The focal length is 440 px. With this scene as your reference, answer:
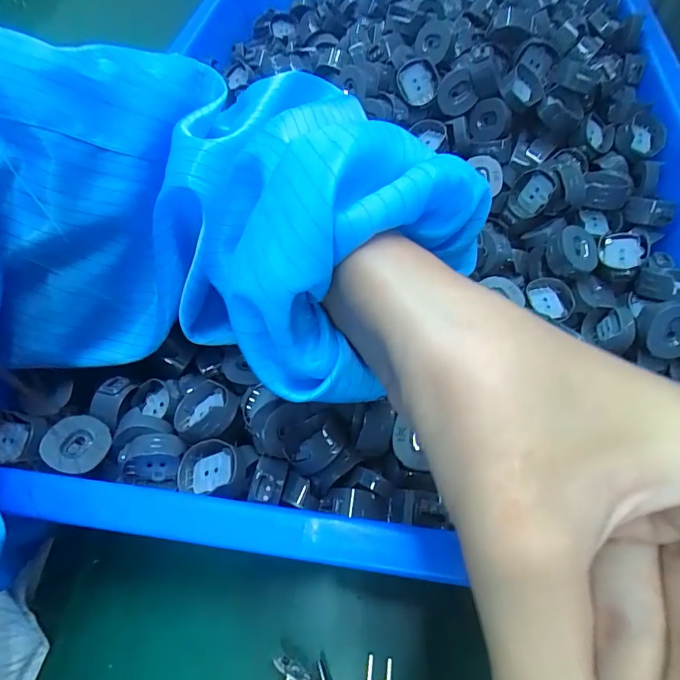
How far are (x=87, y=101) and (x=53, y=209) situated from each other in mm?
42

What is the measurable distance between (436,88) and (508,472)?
0.274 m

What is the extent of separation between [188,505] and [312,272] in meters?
0.103

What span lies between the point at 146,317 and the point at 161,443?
0.062 metres

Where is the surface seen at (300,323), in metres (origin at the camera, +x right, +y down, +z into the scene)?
(-0.013, -0.005, 0.139)

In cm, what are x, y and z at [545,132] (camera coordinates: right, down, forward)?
(13.3, -13.4, 28.1)

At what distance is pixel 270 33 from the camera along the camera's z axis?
41.4 cm

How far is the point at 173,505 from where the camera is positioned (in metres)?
0.160

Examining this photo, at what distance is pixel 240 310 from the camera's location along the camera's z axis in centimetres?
12.4

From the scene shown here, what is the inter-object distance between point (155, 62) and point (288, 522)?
199mm

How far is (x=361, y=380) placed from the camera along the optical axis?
14.7 cm

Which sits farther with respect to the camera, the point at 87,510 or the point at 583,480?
the point at 87,510

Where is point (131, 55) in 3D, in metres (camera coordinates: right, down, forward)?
(-0.088, -0.120, 0.184)

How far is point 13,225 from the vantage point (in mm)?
161

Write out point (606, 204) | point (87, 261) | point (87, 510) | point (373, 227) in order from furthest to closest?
point (606, 204)
point (87, 261)
point (87, 510)
point (373, 227)

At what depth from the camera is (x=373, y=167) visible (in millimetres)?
119

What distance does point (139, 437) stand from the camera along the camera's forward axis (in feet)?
0.647

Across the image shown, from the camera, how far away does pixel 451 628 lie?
19.9cm

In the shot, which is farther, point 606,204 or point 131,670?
point 606,204

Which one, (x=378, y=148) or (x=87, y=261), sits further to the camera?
(x=87, y=261)

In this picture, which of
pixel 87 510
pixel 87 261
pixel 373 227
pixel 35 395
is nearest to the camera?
pixel 373 227

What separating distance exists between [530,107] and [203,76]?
0.198m

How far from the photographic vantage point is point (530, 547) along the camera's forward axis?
7.3 centimetres
